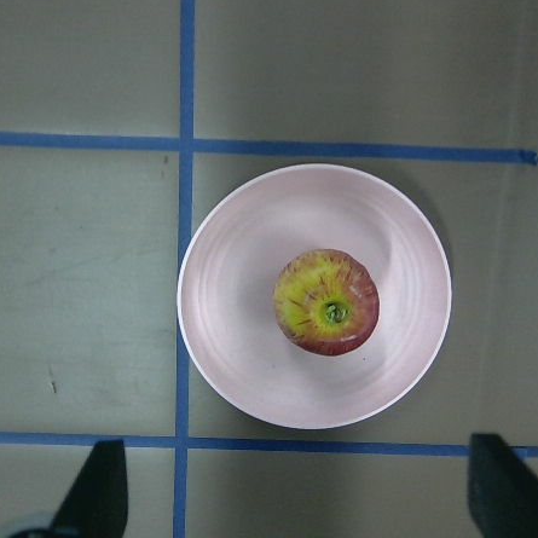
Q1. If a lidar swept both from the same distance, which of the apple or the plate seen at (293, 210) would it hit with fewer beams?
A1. The apple.

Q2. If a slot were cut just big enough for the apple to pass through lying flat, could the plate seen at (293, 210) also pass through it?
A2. No.

